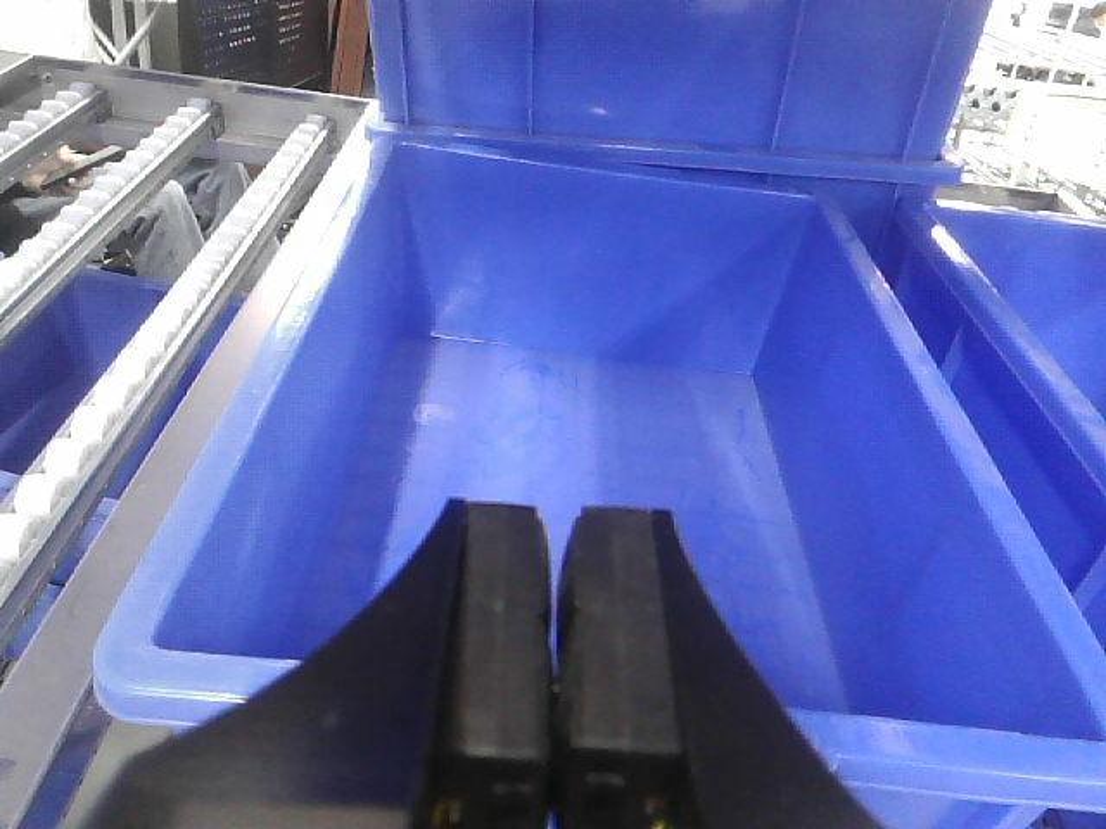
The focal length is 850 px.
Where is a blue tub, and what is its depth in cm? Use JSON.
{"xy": [555, 337], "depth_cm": 71.9}
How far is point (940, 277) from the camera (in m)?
0.58
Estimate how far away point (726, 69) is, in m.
0.64
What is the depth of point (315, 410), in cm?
46.3
